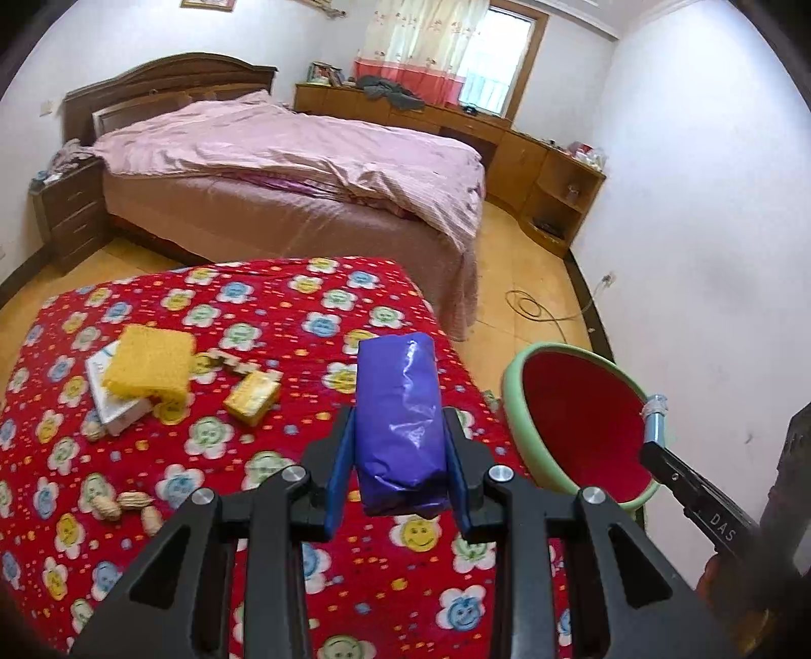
### What's the grasp width for the purple plastic-wrapped packet?
3.1 cm

### Estimate depth: the red flowered quilt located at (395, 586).
15.8 cm

